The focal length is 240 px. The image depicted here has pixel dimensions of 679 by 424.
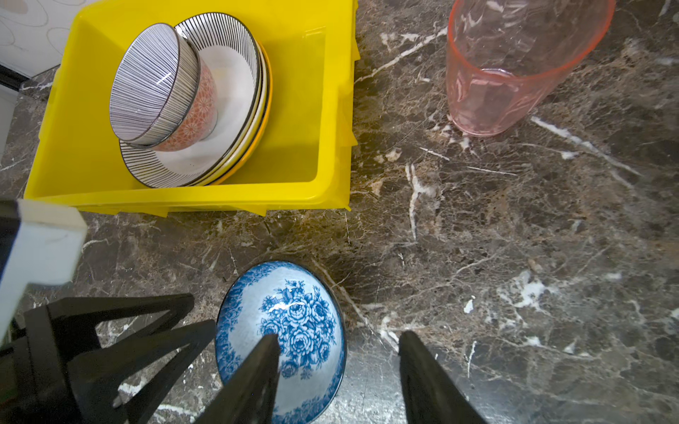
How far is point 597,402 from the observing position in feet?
0.55

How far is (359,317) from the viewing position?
0.23 m

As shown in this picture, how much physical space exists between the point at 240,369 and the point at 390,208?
0.19 m

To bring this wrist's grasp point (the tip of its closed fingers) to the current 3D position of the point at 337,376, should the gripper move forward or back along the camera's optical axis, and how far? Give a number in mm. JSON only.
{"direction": "forward", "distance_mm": 81}

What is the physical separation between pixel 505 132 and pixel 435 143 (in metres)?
0.06

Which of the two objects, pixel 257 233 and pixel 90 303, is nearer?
pixel 90 303

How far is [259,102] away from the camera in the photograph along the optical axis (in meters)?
0.24

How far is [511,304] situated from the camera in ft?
0.64

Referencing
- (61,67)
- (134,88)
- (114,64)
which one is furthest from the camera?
(114,64)

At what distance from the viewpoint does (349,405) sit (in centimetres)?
21.6

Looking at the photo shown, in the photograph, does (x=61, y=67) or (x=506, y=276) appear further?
(x=61, y=67)

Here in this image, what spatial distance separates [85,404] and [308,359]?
0.481ft

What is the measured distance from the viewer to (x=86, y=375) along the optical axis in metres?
0.12

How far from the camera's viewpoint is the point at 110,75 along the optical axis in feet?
1.08

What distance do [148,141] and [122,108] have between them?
0.220 feet

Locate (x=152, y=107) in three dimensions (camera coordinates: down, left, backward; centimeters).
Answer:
(-10.9, 21.2, -27.1)

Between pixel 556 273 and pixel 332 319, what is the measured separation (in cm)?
18.6

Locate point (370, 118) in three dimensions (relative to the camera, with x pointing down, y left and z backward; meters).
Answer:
(-0.093, -0.034, -0.261)

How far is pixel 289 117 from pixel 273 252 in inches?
6.00

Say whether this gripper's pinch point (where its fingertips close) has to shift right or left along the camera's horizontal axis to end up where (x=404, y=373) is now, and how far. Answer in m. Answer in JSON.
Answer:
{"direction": "right", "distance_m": 0.025}

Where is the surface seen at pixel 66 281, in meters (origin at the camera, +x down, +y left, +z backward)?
(0.032, 0.130, -0.113)

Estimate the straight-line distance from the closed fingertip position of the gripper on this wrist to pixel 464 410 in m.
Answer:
0.05

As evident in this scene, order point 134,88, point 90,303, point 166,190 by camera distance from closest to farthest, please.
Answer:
point 90,303, point 166,190, point 134,88

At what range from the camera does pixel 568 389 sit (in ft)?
0.57

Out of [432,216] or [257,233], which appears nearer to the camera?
[432,216]

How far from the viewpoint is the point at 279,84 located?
0.992 ft

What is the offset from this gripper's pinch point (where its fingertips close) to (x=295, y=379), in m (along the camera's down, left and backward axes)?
(0.092, 0.038, -0.119)
